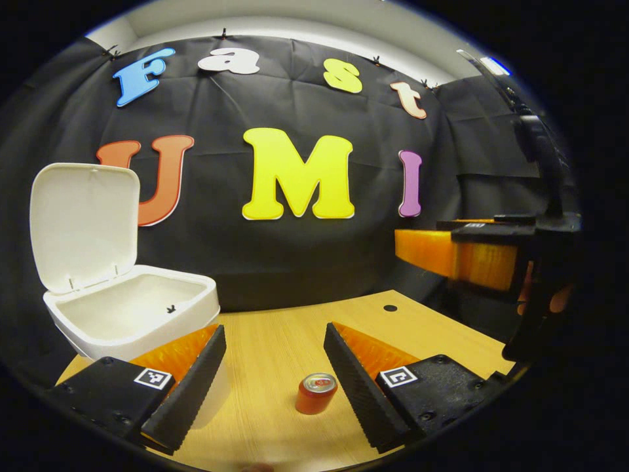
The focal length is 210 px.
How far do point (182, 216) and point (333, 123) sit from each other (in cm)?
57.7

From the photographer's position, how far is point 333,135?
61.9cm

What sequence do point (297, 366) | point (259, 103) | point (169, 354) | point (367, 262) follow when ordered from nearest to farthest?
point (169, 354) < point (297, 366) < point (259, 103) < point (367, 262)

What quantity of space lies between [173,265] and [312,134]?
0.597 m

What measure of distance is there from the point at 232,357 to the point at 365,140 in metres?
0.860

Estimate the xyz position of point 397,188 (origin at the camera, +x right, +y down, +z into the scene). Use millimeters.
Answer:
(306, -193, 706)

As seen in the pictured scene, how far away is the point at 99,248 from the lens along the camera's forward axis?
0.174 metres

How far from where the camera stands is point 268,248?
0.573 m

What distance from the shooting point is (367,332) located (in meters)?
0.528

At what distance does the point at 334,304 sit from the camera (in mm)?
701

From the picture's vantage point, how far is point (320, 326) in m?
0.565

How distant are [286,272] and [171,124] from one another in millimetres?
598

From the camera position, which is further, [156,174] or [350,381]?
[156,174]

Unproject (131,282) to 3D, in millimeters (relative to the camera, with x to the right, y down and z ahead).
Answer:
(-283, 83, 228)

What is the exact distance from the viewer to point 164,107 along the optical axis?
1.205 feet

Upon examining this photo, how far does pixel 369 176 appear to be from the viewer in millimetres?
681

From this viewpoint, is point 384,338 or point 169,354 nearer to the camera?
point 169,354

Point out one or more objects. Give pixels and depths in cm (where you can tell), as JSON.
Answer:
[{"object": "white desktop bin", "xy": [135, 321]}, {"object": "wooden table", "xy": [260, 400]}, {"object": "red pop can", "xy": [316, 393], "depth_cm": 23.6}]
